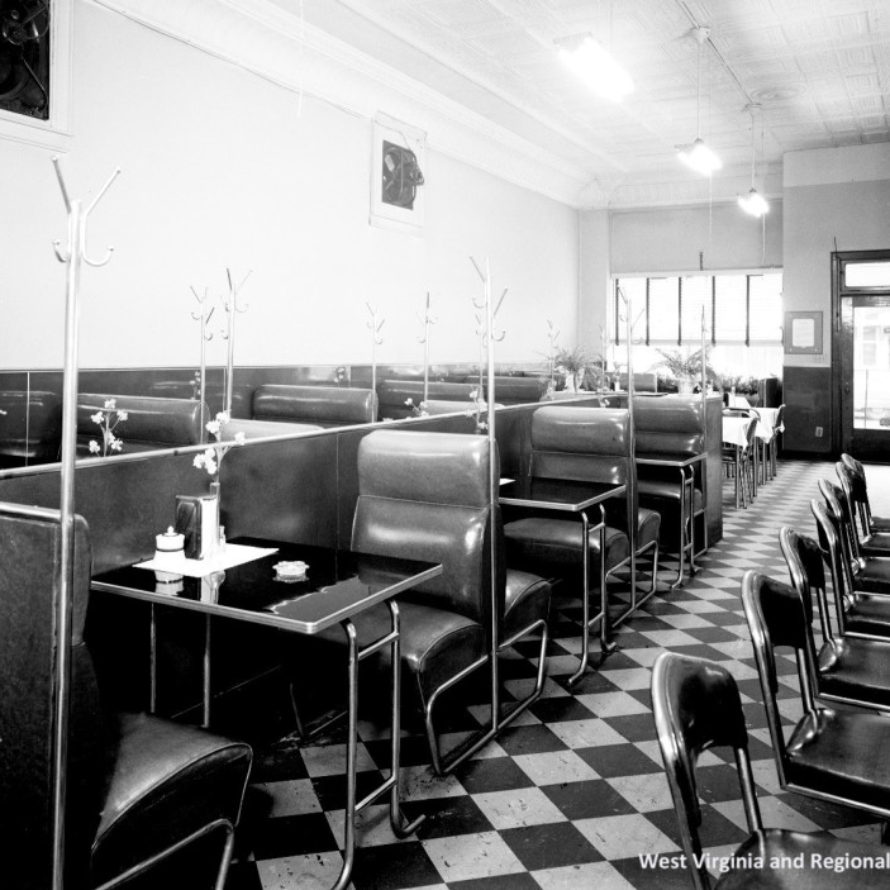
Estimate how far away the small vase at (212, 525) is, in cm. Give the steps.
Endpoints: (211, 482), (212, 558)
True span ≈ 23.2 cm
Span in pixels = √((212 − 211)² + (558 − 482)²) = 76 px
Focal length ≈ 880 px
Distance = focal length × true span ÷ span in pixels = 880 × 23.2 ÷ 76 = 268.6 cm
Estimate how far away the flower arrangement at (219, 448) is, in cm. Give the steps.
Endpoints: (232, 418), (195, 467)
True span ≈ 20.1 cm
Span in pixels = √((232 − 195)² + (467 − 418)²) = 61 px
Distance = focal length × true span ÷ span in pixels = 880 × 20.1 ÷ 61 = 290.0 cm
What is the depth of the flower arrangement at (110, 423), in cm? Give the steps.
Endpoints: (111, 398), (103, 456)
True span ≈ 31.2 cm
Span in pixels = √((111 − 103)² + (456 − 398)²) = 59 px
Distance = focal length × true span ÷ span in pixels = 880 × 31.2 ÷ 59 = 465.4 cm
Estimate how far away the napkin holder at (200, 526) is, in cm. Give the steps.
Endpoints: (197, 495), (197, 559)
True span ≈ 19.6 cm
Span in pixels = 559 − 495 = 64 px
Distance = focal length × true span ÷ span in pixels = 880 × 19.6 ÷ 64 = 269.5 cm
